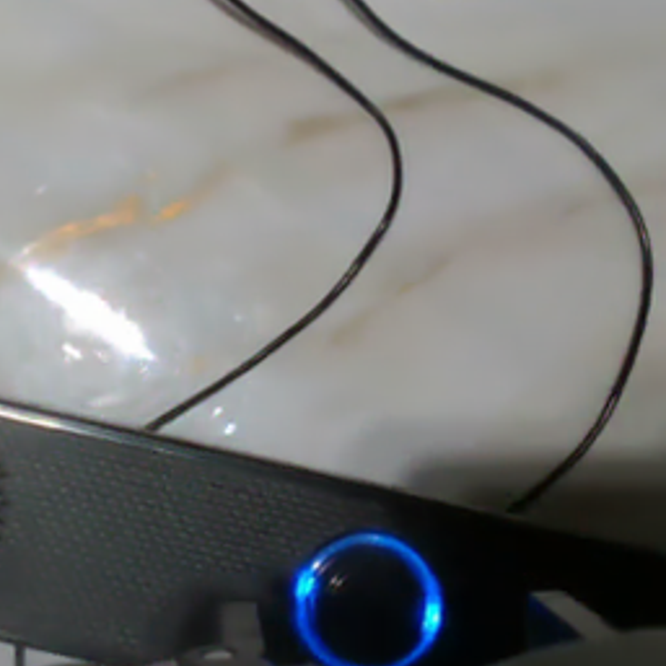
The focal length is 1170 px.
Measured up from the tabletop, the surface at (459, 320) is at 0.0 cm.
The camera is 35.0 cm above the tabletop.
